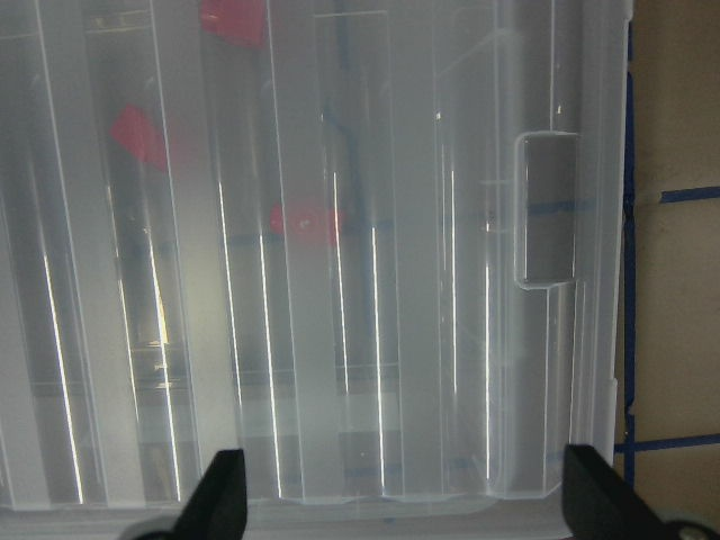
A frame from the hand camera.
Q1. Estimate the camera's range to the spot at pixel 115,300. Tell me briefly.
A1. About 29.9cm.

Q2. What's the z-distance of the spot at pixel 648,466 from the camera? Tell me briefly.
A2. 51.2cm, roughly.

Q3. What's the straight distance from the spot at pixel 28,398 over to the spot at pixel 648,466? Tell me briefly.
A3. Straight line: 53.5cm.

